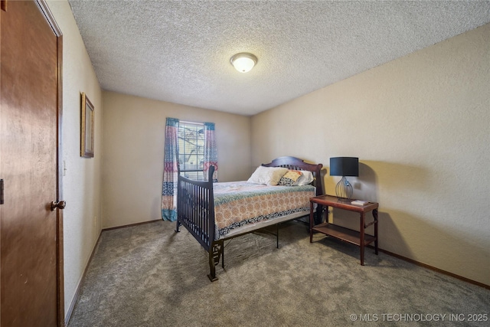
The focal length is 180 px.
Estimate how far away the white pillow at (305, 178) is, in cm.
318.2
